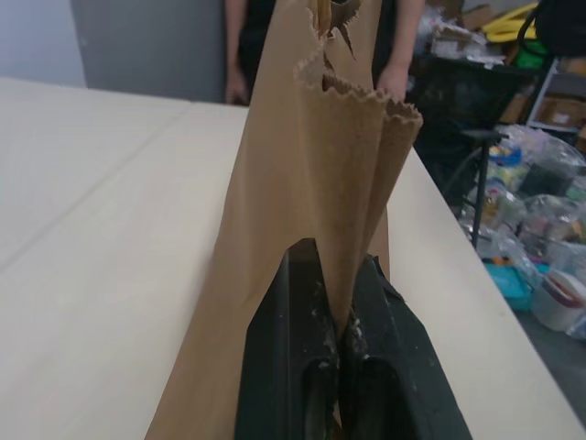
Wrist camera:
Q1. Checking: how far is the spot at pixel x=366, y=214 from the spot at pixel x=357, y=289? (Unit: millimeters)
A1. 14 mm

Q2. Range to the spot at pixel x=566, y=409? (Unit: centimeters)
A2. 21.8 cm

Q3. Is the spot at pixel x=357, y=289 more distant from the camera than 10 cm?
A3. nope

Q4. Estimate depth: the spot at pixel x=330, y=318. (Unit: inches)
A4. 2.5 in

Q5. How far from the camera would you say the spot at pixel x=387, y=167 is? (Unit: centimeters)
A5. 5.8 cm

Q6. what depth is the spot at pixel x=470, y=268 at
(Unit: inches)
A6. 12.9 in

